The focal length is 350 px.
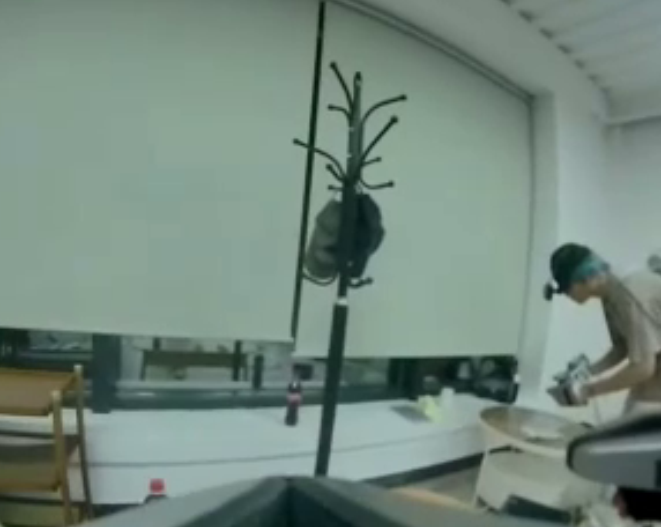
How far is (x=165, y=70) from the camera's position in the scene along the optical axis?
50.49 inches

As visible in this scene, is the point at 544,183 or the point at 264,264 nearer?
the point at 264,264

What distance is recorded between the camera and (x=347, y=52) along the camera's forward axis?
5.537 feet

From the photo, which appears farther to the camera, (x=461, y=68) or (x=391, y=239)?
(x=461, y=68)

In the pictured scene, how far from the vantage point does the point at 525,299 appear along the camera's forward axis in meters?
2.33

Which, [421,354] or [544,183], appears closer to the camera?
[421,354]

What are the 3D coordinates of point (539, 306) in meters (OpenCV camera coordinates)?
(1.430, 0.263, 2.250)

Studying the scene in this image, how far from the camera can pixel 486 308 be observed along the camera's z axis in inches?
83.81

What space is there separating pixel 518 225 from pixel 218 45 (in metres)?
2.08

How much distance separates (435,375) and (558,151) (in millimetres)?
1784

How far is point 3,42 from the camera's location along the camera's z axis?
952 millimetres

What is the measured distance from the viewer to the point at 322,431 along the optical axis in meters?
1.05

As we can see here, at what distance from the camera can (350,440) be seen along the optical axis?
4.792ft

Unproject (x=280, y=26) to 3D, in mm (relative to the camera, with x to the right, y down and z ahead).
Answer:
(-205, -1145, 1527)

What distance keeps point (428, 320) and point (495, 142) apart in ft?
4.13

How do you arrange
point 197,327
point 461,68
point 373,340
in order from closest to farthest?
point 197,327, point 373,340, point 461,68

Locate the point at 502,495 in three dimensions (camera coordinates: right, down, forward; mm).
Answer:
(857, 1069, 1398)

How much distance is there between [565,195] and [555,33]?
1.12m

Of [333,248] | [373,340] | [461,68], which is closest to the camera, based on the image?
[333,248]

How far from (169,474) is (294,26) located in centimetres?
207.0

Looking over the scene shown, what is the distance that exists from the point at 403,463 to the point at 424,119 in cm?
182.3

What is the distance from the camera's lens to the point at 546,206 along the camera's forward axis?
2.30 metres

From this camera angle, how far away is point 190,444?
45.34 inches
